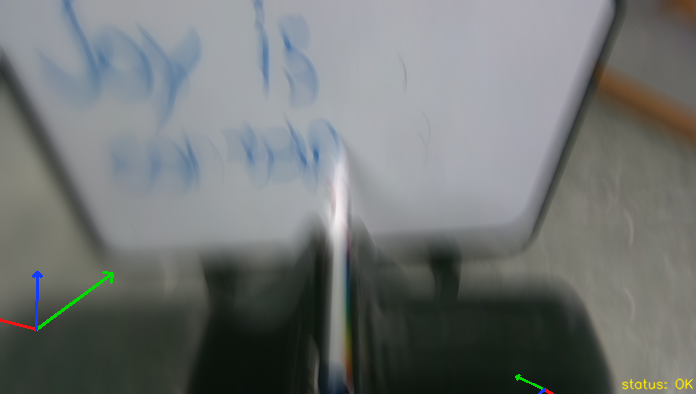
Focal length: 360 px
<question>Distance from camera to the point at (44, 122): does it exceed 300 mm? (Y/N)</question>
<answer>N.</answer>
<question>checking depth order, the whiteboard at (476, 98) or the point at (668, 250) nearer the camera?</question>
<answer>The whiteboard at (476, 98).</answer>
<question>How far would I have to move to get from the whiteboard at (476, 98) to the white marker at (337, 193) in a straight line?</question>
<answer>Approx. 90 mm.</answer>
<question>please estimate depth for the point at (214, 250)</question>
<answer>Approx. 239 mm.</answer>
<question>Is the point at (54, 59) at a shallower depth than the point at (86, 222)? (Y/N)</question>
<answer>Y.</answer>
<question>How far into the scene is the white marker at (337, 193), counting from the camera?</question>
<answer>Approx. 166 mm.</answer>
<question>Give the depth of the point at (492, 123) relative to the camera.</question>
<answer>Approx. 195 mm.</answer>
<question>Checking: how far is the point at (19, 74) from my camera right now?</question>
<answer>Approx. 172 mm.</answer>
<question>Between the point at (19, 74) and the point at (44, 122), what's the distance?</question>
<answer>Approx. 25 mm.</answer>
